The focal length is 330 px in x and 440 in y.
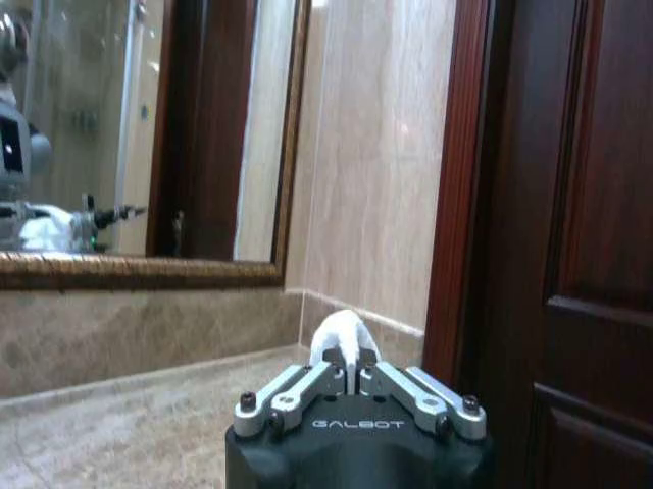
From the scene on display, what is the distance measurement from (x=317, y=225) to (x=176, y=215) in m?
0.977

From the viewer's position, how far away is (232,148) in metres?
1.323

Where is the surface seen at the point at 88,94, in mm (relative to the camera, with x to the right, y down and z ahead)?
(-1551, -739, 2142)

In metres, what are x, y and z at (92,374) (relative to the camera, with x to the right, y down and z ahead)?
(-0.419, 0.169, 0.588)

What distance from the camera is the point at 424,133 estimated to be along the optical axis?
2.497ft

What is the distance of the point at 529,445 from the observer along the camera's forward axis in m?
0.668

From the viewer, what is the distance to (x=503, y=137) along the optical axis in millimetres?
736

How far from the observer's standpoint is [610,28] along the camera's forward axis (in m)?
0.628

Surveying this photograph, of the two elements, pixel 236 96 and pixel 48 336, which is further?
pixel 236 96

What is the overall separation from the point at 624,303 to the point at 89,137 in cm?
277.1

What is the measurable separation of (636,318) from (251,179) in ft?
3.364

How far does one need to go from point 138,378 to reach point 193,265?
0.617 feet

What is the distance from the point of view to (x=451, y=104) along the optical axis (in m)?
0.700

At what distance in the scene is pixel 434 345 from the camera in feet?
2.261

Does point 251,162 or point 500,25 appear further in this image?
point 251,162

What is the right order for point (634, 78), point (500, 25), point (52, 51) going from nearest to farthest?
point (634, 78)
point (500, 25)
point (52, 51)

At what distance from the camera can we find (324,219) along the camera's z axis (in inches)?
36.55
